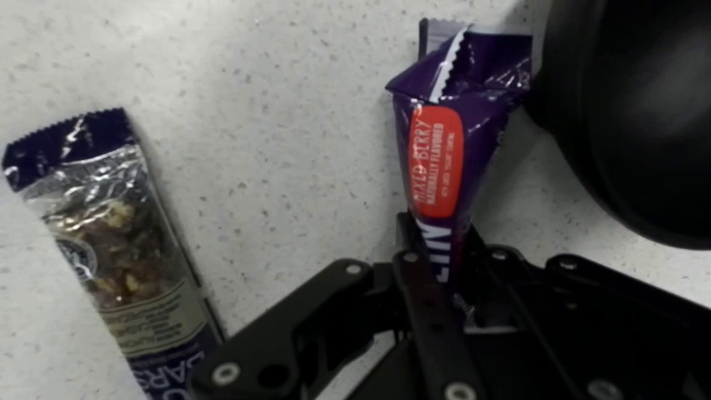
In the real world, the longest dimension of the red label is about 0.04 metres.
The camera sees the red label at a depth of 0.13 metres.
